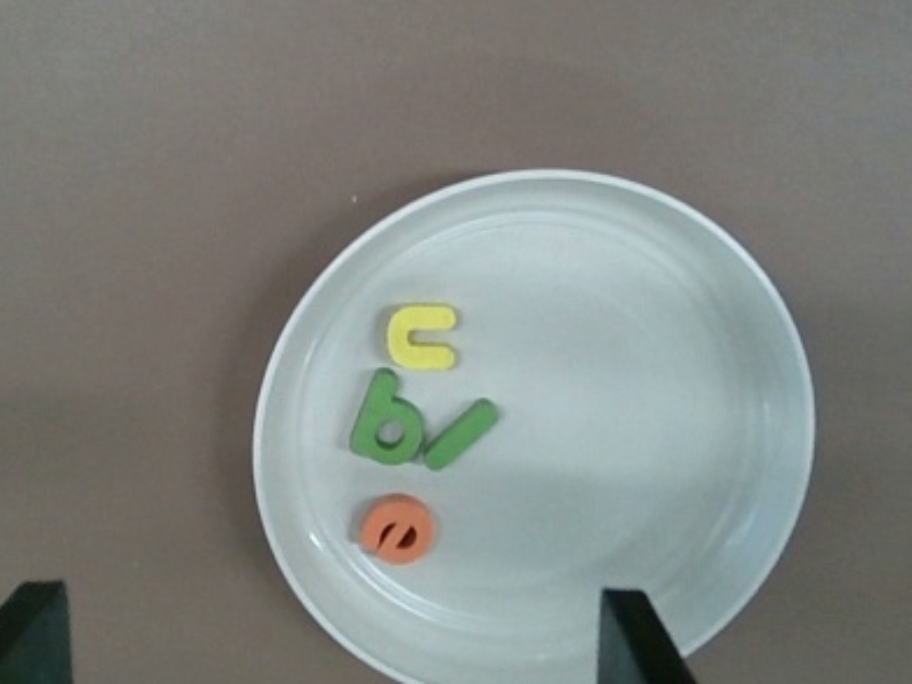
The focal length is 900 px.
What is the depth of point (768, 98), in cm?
32.3
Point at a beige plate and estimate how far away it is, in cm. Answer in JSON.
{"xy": [652, 394], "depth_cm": 33.7}
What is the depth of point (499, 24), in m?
0.313
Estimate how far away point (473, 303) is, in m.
0.327
